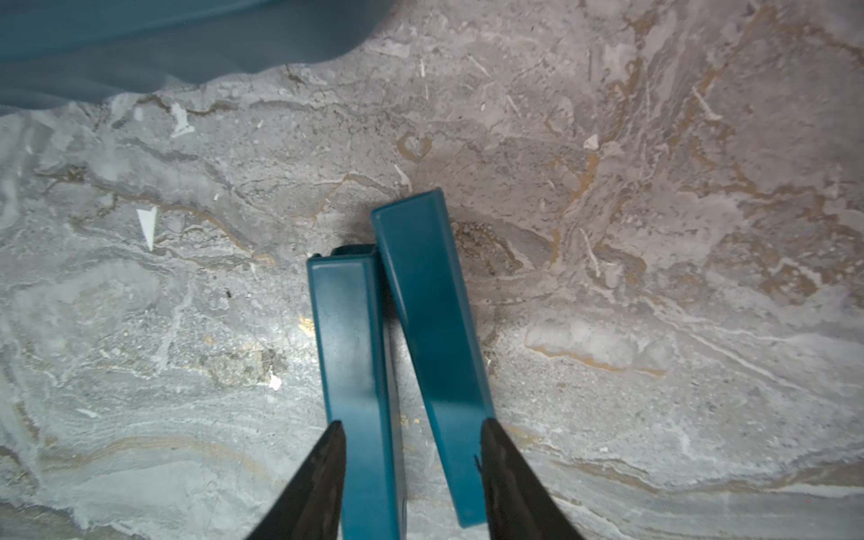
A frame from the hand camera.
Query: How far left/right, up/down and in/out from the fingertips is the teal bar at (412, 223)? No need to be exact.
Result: left by 0.00m / up by 0.05m / forward by 0.04m
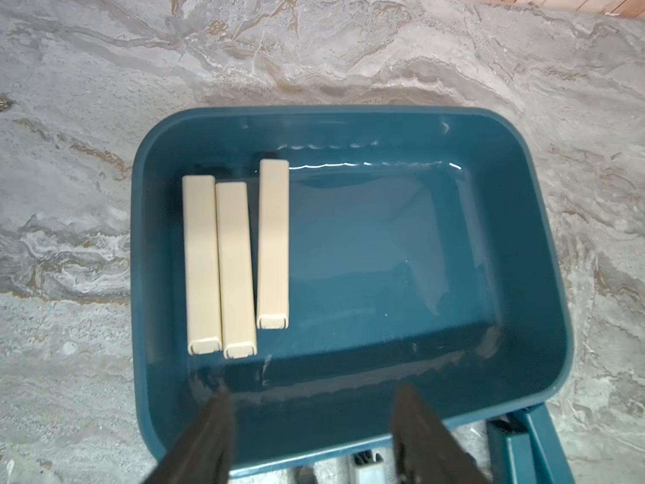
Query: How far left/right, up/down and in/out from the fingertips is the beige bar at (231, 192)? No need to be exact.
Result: left by 0.07m / up by 0.00m / forward by 0.17m
